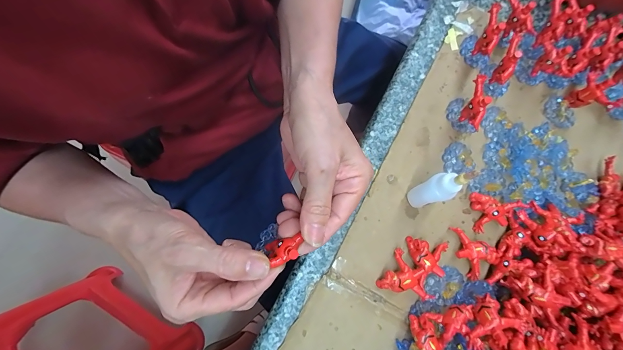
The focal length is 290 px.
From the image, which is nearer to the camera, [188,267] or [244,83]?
[188,267]

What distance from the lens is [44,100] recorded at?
188 mm

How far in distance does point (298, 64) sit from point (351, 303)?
0.214 metres

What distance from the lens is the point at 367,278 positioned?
27.2 centimetres

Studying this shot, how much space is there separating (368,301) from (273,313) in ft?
0.287

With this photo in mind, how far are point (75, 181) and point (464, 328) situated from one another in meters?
0.350

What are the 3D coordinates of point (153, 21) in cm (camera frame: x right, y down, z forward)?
(-9.5, -9.3, 18.1)

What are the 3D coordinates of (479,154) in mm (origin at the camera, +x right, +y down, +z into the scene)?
(175, -21, 299)

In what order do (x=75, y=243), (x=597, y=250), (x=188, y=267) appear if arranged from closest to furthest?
(x=188, y=267), (x=597, y=250), (x=75, y=243)

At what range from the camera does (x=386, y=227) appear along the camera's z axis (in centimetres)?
28.1

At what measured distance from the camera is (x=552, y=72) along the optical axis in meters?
0.312

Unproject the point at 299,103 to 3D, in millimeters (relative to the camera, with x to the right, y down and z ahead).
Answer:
(-9, -53, 217)

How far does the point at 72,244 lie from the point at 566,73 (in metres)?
1.366

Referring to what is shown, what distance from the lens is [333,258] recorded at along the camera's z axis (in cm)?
27.6

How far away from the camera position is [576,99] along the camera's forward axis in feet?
0.957

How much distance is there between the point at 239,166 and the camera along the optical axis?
42.0 cm

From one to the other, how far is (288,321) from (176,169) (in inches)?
8.79

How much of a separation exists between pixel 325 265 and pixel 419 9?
1179 mm

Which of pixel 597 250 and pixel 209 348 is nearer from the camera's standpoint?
pixel 597 250

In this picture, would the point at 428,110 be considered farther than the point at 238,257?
Yes

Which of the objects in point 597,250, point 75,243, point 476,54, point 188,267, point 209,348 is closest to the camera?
point 188,267

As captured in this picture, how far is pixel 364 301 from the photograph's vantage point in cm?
26.7

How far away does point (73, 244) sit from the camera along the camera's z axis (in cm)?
104.8
